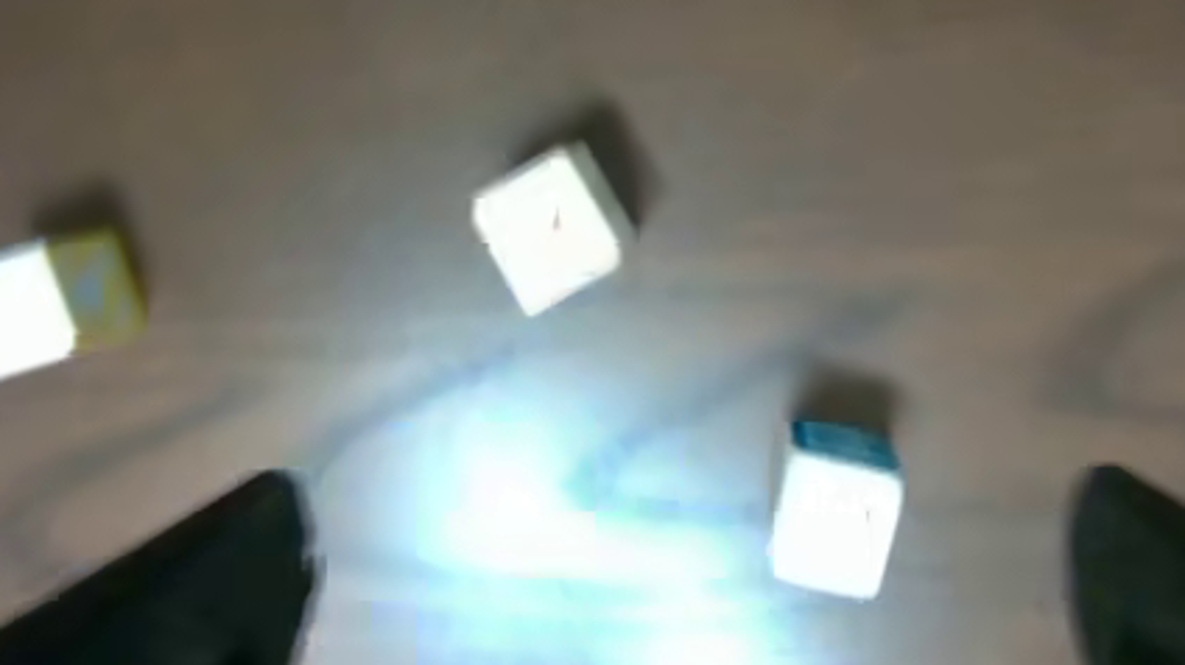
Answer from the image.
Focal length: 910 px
Relative to the cube @ [43, 305], where is the block @ [837, 515] along the camera's left/right, up/down and forward/back axes? Measure in centimetres. Round it.
=> 21 cm to the right, then 5 cm down, then 1 cm back.
The gripper's maximum opening is 1.6 cm. Is the block @ [837, 515] narrow enough to go between the fingers?
=> No.
